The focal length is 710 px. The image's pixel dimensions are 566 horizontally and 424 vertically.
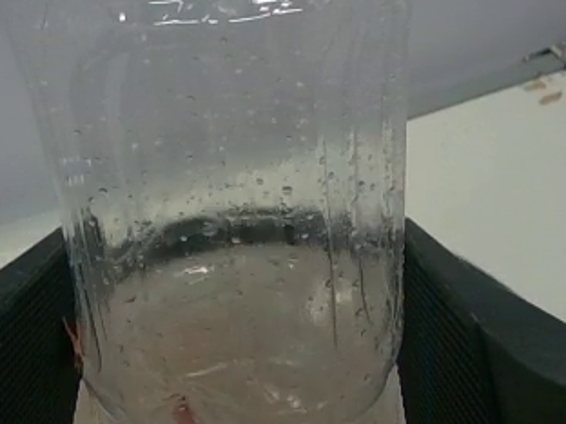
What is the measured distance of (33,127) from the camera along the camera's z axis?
0.460 m

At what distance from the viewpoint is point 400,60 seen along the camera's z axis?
563mm

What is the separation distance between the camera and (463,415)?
97 mm

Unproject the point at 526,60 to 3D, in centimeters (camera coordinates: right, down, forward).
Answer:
(23.0, -14.3, 65.8)

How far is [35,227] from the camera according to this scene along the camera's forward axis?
1.599ft

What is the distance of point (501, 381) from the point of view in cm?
8.3

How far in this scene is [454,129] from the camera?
0.589m

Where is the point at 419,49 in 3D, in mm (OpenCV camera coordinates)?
(119, -141, 606)

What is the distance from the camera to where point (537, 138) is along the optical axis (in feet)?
1.952

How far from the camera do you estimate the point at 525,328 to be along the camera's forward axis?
0.092 m

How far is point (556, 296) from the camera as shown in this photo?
50.3cm
